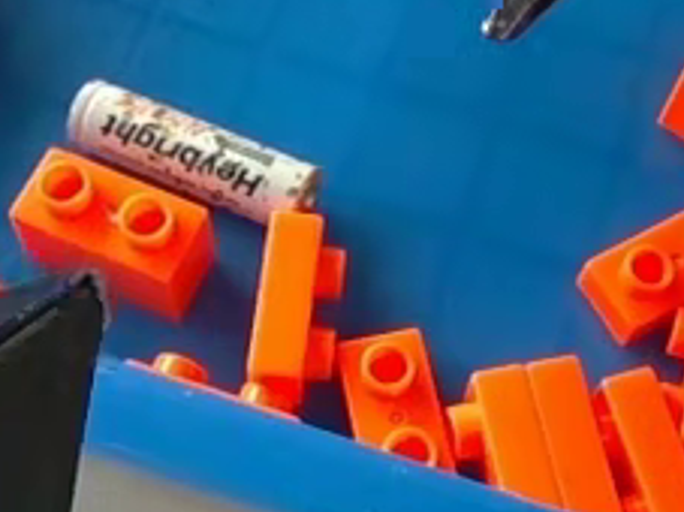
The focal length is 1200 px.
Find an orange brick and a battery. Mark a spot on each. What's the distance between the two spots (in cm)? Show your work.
Orange brick: pixel (82, 218), depth ≈ 19.5 cm
Battery: pixel (122, 128), depth ≈ 21.1 cm
Gap in the image plane ≈ 1.7 cm
Depth gap = 21.1 - 19.5 = 1.6 cm
Total distance = sqrt(gap in the image plane^2 + depth gap^2) = sqrt(1.7^2 + 1.6^2) = 2.3 cm
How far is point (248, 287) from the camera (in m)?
0.21
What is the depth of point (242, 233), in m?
0.22
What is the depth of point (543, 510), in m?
0.15
